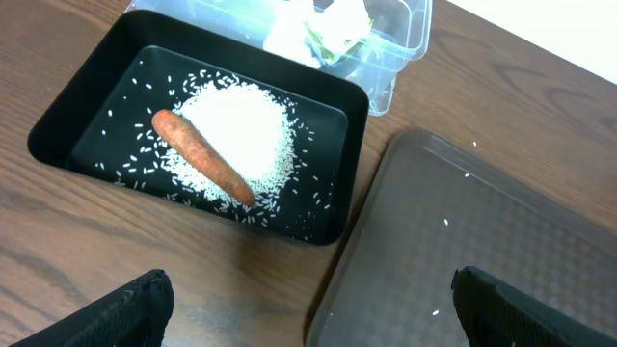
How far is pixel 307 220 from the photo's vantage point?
31.3cm

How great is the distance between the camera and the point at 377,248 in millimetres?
319

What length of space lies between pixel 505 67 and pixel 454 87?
0.118 metres

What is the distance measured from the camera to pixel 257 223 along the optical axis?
0.987ft

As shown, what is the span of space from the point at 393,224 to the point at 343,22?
0.719ft

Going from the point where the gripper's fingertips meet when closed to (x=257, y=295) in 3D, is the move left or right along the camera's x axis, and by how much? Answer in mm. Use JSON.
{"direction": "left", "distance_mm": 46}

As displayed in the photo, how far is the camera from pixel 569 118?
47.4 cm

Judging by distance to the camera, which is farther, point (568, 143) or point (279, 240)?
point (568, 143)

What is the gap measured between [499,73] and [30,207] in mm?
603

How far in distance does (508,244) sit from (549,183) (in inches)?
4.92

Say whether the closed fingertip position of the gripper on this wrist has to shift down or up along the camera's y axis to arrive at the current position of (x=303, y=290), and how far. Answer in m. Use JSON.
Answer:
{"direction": "down", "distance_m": 0.074}

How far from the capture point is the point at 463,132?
1.357ft

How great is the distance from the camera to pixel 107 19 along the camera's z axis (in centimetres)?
36.4

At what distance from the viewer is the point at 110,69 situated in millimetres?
316

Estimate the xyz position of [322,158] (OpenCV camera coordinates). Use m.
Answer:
(0.013, -0.017, 0.347)

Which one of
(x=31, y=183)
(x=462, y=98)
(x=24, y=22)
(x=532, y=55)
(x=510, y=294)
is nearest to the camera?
(x=510, y=294)

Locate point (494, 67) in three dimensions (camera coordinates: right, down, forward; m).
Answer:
(0.284, -0.164, 0.481)

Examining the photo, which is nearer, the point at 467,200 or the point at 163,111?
the point at 163,111

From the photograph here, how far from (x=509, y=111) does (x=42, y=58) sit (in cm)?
58.4

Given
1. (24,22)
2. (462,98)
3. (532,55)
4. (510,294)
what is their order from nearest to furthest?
(510,294)
(24,22)
(462,98)
(532,55)

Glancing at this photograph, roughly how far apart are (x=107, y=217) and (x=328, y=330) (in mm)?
221

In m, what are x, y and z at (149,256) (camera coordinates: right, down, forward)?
(-0.141, 0.073, 0.272)

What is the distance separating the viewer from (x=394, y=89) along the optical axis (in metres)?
0.417

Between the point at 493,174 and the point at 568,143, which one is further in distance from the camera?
the point at 568,143

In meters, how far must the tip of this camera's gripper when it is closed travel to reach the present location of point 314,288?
0.210

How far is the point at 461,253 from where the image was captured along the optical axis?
0.338 meters

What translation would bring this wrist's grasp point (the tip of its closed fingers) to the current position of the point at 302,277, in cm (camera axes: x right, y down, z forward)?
(-0.7, 6.3, 19.8)
